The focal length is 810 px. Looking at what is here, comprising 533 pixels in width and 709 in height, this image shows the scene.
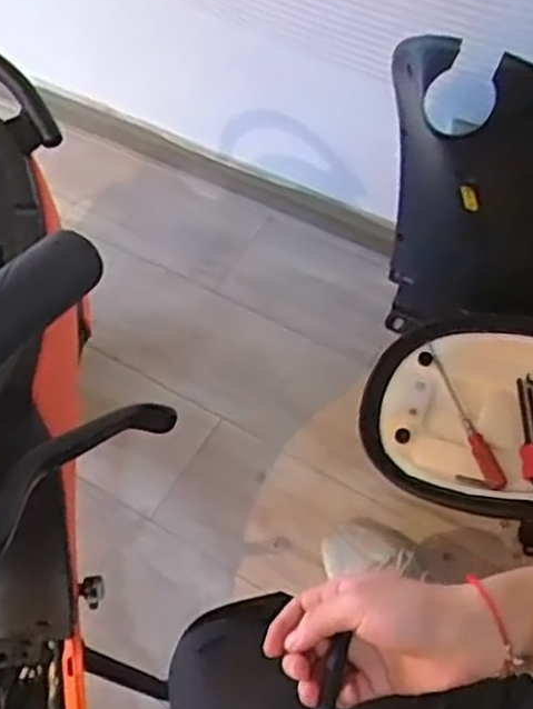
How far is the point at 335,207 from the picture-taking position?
1.471 metres

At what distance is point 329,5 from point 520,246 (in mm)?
442

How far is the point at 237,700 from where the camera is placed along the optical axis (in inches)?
25.94

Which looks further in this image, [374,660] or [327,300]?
[327,300]

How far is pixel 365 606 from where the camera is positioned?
483 mm

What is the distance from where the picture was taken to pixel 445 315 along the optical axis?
133.3 cm

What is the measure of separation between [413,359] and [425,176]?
283mm

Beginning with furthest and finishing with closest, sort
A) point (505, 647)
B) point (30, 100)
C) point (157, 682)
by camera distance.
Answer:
point (157, 682)
point (30, 100)
point (505, 647)

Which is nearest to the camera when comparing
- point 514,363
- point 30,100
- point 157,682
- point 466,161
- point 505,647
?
point 505,647

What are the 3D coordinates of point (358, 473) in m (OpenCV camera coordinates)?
(0.144, 0.186, 1.255)

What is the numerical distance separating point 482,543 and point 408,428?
19.9cm

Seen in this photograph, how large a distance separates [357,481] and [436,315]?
0.312 metres

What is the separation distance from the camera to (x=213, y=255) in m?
1.534

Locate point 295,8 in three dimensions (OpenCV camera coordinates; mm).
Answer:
(41, -484, 1151)

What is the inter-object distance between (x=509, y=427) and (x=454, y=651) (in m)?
0.769

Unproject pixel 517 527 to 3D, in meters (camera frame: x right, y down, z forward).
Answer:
(0.366, 0.252, 1.165)

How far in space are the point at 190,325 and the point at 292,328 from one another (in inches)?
7.18

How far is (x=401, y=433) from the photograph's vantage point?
1.192 metres

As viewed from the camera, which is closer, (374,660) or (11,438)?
(374,660)

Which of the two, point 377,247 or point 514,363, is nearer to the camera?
point 514,363

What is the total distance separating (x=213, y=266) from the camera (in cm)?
152.6

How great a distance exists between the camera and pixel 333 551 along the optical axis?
44.15 inches

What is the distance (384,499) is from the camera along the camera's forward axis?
1235mm
